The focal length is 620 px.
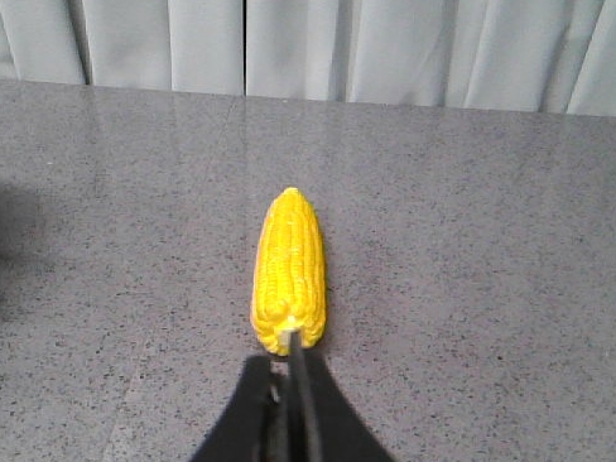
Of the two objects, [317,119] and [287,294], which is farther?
[317,119]

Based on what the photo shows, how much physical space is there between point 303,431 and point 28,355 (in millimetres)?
359

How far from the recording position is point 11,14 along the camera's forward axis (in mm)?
706

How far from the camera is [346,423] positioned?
0.286ft

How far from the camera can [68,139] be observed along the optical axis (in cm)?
64.3

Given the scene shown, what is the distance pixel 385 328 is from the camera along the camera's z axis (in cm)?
43.8

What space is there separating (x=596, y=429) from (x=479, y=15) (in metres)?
0.47

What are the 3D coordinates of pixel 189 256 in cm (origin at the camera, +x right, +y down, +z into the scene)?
(-9.4, 2.1, 49.1)

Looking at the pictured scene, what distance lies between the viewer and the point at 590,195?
0.61 meters

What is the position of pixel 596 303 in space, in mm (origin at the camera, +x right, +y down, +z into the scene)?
(212, 54, 475)

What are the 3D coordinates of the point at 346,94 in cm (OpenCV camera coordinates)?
(4.7, -16.9, 77.0)

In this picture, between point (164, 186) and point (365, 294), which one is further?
point (164, 186)

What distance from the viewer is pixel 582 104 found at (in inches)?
29.62

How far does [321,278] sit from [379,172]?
0.23 m

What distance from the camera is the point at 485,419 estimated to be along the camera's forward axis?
14.94 inches

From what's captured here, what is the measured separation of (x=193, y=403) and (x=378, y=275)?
0.595 feet

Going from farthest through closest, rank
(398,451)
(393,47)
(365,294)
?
(393,47) → (365,294) → (398,451)

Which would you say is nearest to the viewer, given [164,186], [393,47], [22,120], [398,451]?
[398,451]

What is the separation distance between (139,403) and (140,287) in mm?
109

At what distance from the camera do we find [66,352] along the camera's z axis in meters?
0.40

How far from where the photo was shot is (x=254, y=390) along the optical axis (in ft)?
0.32

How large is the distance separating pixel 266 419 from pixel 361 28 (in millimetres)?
672
